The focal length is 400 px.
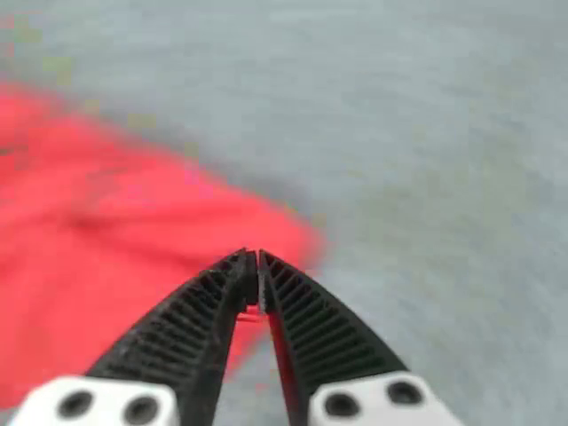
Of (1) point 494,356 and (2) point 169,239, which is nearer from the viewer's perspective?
(2) point 169,239

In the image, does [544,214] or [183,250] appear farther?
[544,214]

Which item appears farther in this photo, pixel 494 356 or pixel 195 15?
pixel 494 356

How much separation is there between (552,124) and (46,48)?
25.6 centimetres

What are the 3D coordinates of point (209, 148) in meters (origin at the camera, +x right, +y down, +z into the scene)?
(-0.034, -0.029, 0.194)

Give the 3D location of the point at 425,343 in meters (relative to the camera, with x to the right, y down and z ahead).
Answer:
(0.082, 0.075, 0.226)

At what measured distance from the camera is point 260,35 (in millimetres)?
191

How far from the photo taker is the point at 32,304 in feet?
0.628

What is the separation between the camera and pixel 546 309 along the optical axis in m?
0.235

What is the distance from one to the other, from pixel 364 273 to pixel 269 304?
0.362 feet

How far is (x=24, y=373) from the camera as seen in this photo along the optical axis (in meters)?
0.195

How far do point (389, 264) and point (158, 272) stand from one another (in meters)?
0.120

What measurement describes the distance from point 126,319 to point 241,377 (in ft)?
0.219

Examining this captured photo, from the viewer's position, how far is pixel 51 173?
0.608ft

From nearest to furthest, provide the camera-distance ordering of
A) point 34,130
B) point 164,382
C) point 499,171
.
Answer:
1. point 164,382
2. point 34,130
3. point 499,171

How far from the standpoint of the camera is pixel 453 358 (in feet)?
0.755

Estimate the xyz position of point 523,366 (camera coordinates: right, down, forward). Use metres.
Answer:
(0.144, 0.093, 0.238)

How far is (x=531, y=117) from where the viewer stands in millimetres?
217

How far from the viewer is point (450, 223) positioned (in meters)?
0.218

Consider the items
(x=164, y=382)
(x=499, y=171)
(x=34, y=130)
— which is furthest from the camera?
(x=499, y=171)

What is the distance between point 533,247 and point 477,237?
0.035m

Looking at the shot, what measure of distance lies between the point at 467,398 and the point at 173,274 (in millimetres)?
183

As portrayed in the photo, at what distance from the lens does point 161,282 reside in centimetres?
19.9
